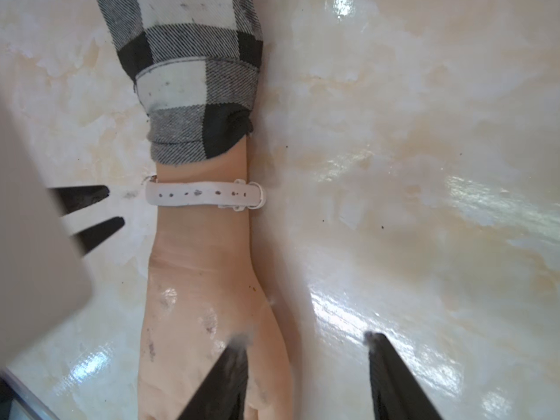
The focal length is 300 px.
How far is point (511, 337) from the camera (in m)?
0.133
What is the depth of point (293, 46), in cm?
16.3
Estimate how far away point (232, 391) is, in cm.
8.0
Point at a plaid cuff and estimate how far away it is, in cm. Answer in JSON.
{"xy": [174, 1], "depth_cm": 12.5}
